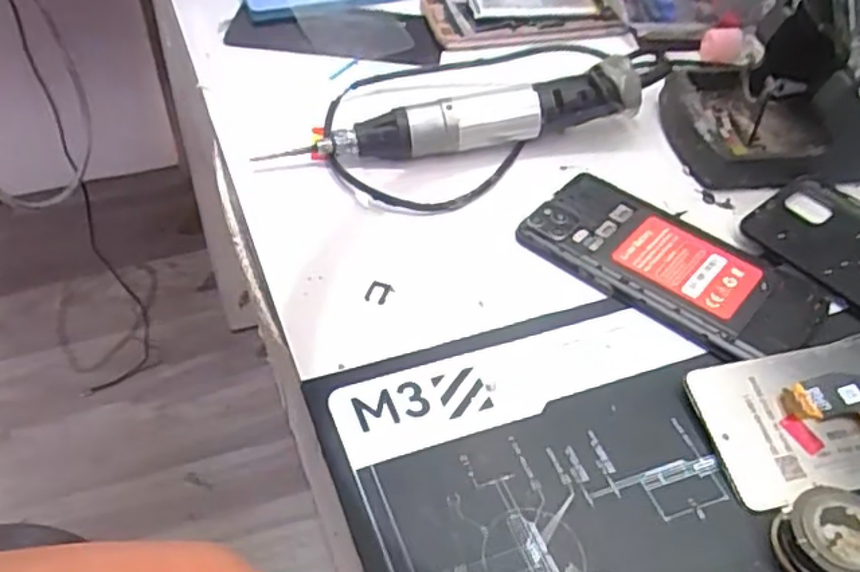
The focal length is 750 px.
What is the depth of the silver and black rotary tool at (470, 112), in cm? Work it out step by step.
Edge pixels: (253, 160), (636, 70)
True span parallel to the image plane: about 23.7 cm
Span in pixels = sqrt((636 - 253)^2 + (160 - 70)^2) = 393 px
Distance from the camera = focal length * true span / span in pixels = 750 * 23.7 / 393 = 45.2 cm
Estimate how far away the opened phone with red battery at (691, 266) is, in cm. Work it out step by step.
Edge pixels: (540, 205), (810, 341)
True span parallel to the image plane: about 16.5 cm
Span in pixels = sqrt((810 - 540)^2 + (341 - 205)^2) = 302 px
Distance from the camera = focal length * true span / span in pixels = 750 * 16.5 / 302 = 41.0 cm
